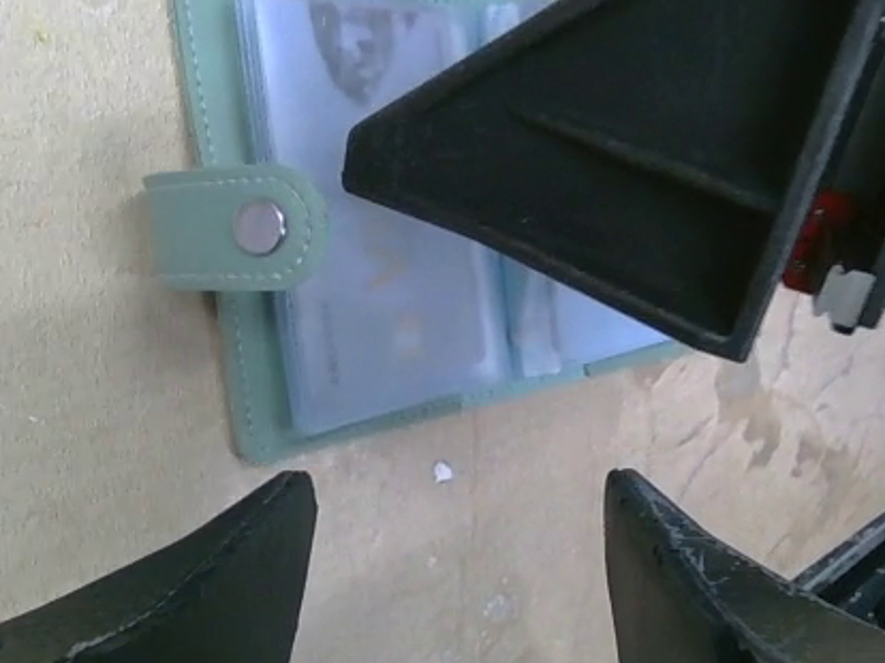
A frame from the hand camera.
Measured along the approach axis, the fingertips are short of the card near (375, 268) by 6.2cm.
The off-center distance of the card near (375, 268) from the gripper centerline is 2.1cm left.
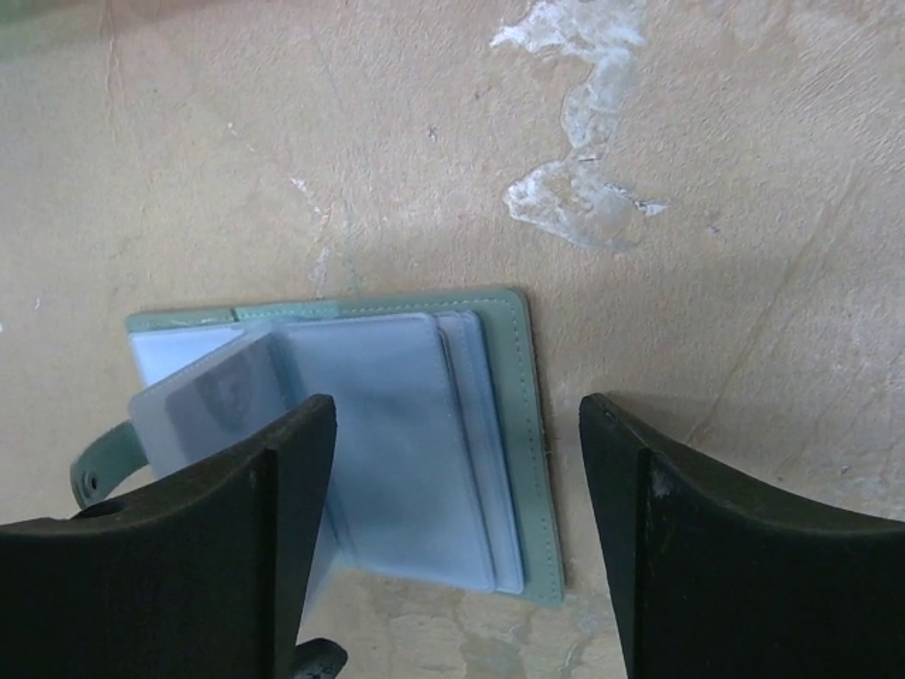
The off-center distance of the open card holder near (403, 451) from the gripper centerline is 1.6cm left.
